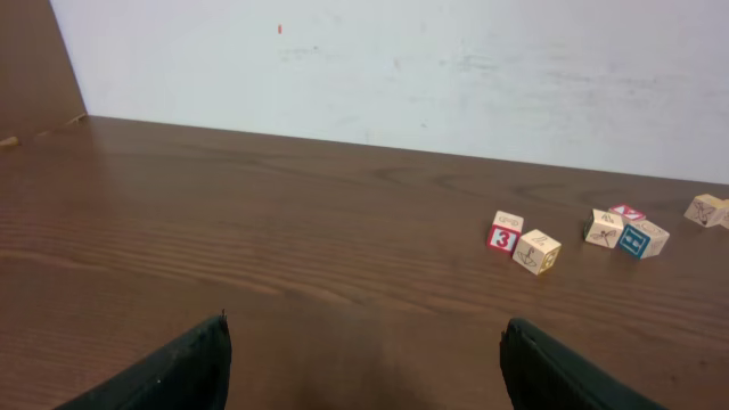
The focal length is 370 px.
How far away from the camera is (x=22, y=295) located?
0.996ft

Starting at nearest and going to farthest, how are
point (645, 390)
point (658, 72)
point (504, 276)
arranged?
point (645, 390) < point (504, 276) < point (658, 72)

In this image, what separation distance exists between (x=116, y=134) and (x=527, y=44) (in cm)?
64.3

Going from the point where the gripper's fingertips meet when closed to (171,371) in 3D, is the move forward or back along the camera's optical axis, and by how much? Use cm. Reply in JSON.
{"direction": "back", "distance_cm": 2.7}

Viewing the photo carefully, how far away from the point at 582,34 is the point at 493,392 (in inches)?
19.04

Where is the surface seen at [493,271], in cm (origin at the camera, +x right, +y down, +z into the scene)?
(12.6, 6.6, 37.0)

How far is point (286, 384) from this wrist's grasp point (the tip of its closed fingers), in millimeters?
191

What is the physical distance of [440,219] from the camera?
17.50 inches

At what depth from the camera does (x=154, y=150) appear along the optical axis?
1.800 ft

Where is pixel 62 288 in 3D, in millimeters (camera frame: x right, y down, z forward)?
(-261, 71, 313)

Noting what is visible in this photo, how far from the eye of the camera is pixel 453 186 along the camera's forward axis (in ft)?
1.70

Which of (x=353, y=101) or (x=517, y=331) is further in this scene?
(x=353, y=101)

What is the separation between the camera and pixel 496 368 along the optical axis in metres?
0.28

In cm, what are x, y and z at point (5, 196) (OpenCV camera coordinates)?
(-41.7, -1.1, 42.2)

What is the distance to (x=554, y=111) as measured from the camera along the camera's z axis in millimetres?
555

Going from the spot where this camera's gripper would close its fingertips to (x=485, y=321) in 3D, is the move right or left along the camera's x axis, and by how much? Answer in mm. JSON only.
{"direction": "right", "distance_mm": 102}

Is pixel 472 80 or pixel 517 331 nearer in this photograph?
pixel 517 331

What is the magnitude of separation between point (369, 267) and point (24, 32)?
0.61 m

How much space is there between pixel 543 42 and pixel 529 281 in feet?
1.14

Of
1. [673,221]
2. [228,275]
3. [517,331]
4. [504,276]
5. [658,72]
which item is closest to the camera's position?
[517,331]

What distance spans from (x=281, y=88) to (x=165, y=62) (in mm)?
189

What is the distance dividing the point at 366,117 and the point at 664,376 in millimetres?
471

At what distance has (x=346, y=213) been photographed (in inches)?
17.46

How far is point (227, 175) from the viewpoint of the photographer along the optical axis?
50.0cm

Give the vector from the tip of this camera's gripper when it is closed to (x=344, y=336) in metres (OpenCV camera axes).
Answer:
(-0.017, 0.070, 0.197)

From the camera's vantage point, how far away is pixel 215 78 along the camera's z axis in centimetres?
58.3

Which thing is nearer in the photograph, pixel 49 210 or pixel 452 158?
pixel 49 210
